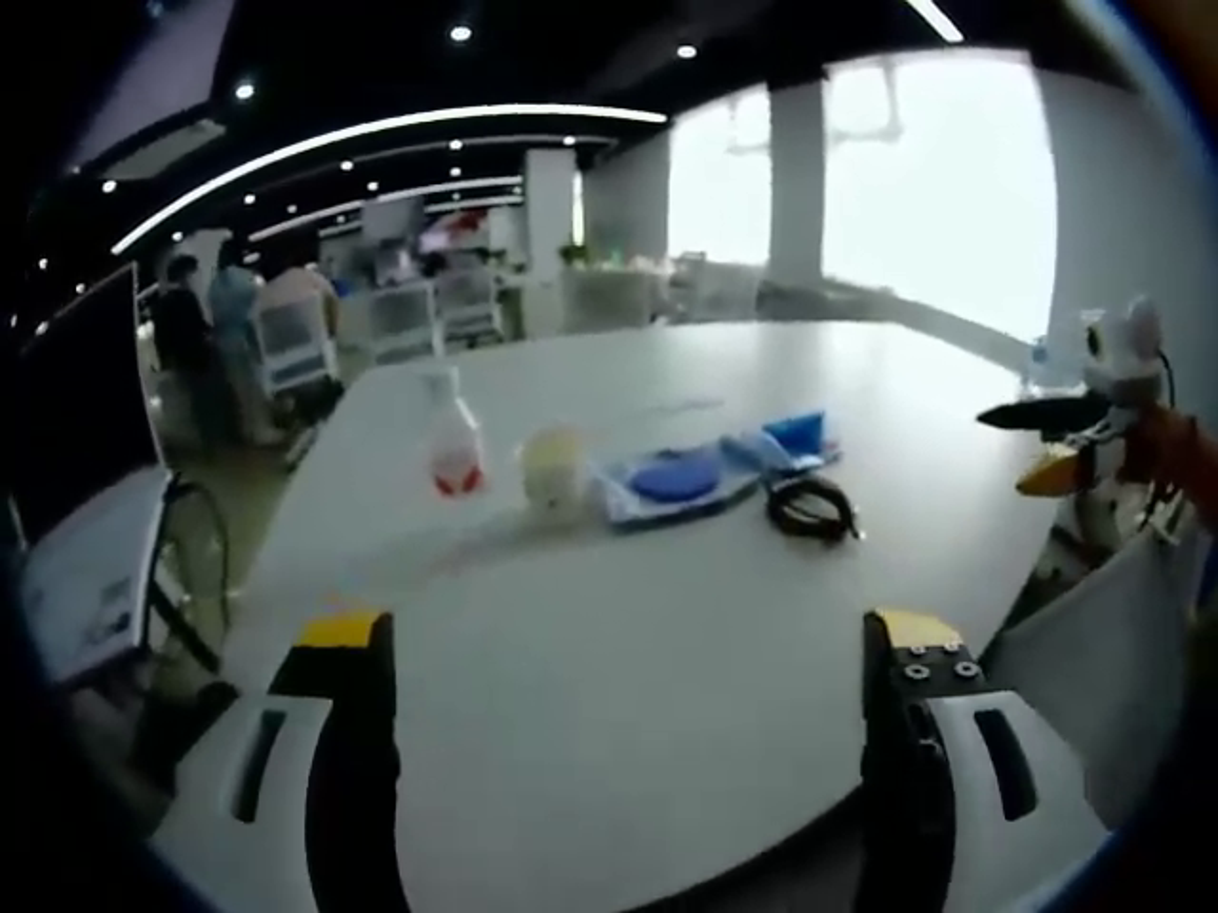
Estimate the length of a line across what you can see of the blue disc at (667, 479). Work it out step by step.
Real size ~ 10.2 cm
Edges: (630, 479), (718, 479)
Size in pixels = 718 - 630 = 88 px
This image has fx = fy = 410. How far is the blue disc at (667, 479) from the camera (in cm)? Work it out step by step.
Distance from the camera = focal length * real size / size in pixels = 410 * 10.2 / 88 = 47.5 cm
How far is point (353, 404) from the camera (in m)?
0.73
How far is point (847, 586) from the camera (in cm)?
32.1
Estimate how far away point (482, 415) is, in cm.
65.9
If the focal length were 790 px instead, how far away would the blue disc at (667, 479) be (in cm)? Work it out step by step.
Distance from the camera = focal length * real size / size in pixels = 790 * 10.2 / 88 = 91.6 cm
